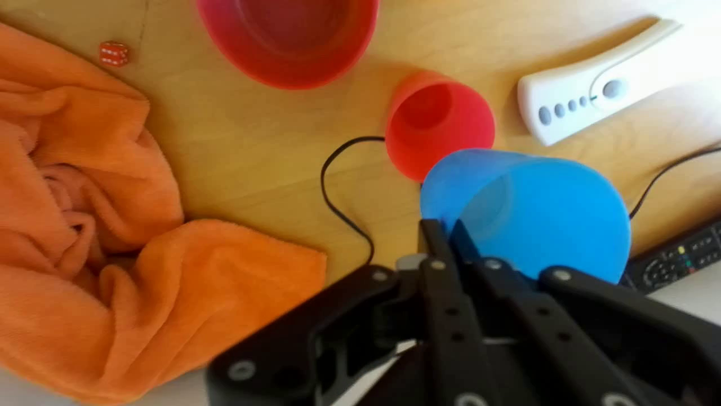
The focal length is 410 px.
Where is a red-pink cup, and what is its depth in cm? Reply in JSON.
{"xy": [439, 127], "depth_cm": 36.3}
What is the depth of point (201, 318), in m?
0.371
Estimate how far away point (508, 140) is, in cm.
37.9
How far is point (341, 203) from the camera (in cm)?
41.1
